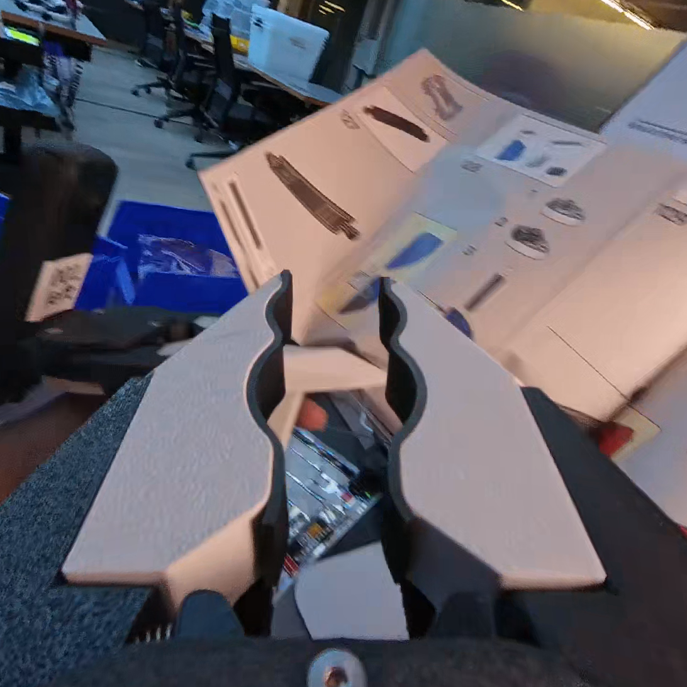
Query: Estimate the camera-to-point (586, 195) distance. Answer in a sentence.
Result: From the viewpoint of this photo, point (586, 195) is 25.4 cm away.
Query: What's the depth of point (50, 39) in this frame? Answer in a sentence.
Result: Along the camera's viewing axis, point (50, 39) is 239.2 cm out.
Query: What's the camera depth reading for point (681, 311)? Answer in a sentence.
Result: The depth of point (681, 311) is 22.5 cm.
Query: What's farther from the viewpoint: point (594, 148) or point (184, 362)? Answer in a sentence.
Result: From the camera's viewpoint, the farther of point (594, 148) and point (184, 362) is point (594, 148).
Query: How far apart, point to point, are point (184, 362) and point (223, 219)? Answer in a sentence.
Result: A string stretched from point (184, 362) to point (223, 219) would measure 14.3 cm.
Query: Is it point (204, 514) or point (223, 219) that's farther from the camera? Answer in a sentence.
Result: Of point (204, 514) and point (223, 219), the one with the larger depth is point (223, 219).
